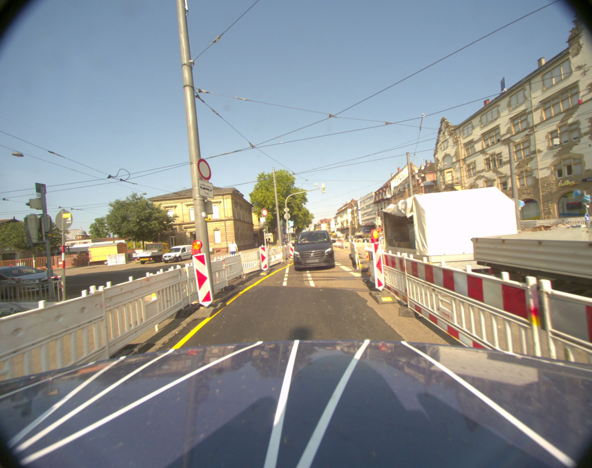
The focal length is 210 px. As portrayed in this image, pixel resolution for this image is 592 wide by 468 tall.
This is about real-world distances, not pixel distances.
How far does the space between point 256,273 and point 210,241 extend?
83.8 ft

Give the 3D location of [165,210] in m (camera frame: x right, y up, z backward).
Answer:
(-18.71, 3.62, -29.51)

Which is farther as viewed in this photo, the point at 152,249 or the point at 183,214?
the point at 183,214

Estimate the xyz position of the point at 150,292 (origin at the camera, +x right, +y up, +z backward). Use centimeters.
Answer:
(-269, -104, -383)

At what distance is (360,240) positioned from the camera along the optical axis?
3093cm

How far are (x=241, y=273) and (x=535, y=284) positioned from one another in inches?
344

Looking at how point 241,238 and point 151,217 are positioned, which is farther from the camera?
point 241,238

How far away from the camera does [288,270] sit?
10993 mm

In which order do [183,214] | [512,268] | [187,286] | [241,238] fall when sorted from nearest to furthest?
1. [512,268]
2. [187,286]
3. [183,214]
4. [241,238]

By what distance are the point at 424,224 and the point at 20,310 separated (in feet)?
38.7

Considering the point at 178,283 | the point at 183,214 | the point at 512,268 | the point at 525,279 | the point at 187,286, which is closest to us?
the point at 525,279

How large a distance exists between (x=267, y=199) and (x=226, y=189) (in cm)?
1003

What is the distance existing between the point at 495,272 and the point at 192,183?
20.5 feet

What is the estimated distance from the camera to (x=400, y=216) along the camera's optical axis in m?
6.99

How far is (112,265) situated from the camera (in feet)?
91.0

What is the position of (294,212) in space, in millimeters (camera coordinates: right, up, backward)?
(-582, 5159, -45866)

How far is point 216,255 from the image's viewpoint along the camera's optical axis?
97.2ft

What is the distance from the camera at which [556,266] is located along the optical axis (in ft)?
8.20

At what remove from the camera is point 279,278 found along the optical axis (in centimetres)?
895

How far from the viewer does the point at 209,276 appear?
5.34 m

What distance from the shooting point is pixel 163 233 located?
28.3m

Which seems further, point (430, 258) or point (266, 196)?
point (266, 196)

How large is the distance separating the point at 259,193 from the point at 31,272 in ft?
132
